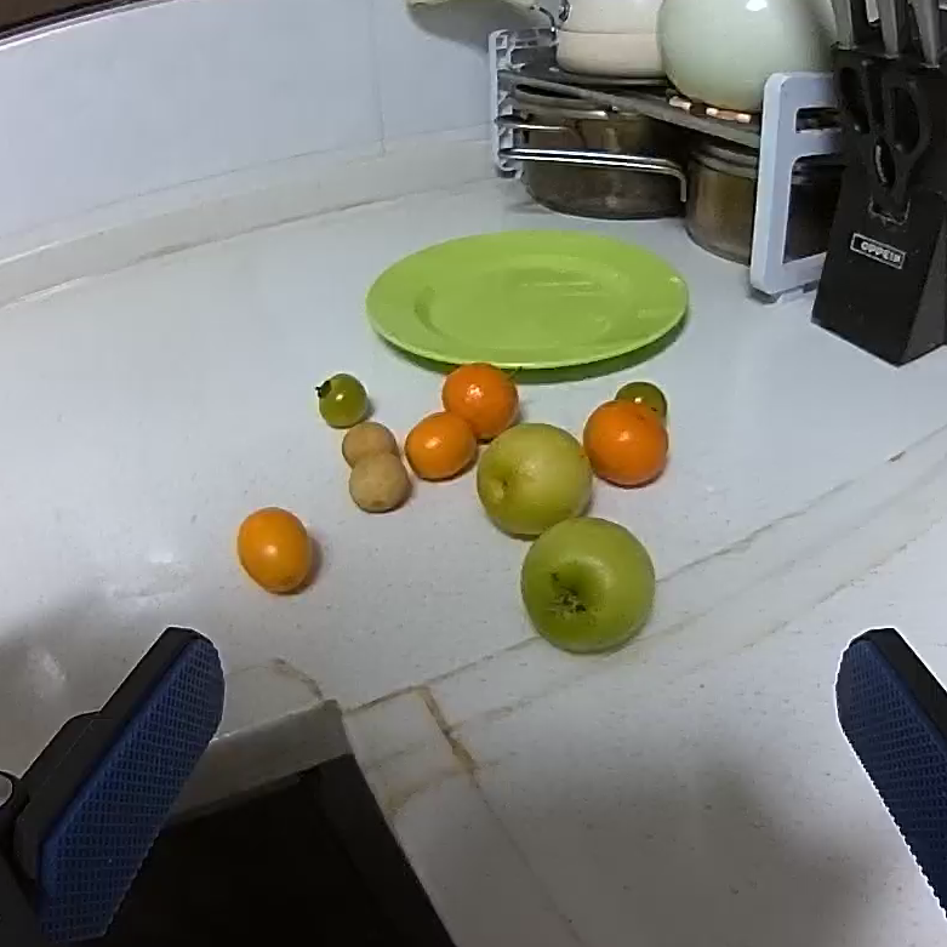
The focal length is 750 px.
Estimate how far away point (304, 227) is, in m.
0.705
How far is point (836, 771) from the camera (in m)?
0.227
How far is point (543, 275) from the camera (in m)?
0.572
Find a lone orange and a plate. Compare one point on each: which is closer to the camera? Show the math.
Lone orange: pixel (275, 549), depth ≈ 29.7 cm
Plate: pixel (528, 301), depth ≈ 53.5 cm
Compare the depths: 29.7 < 53.5
Answer: lone orange
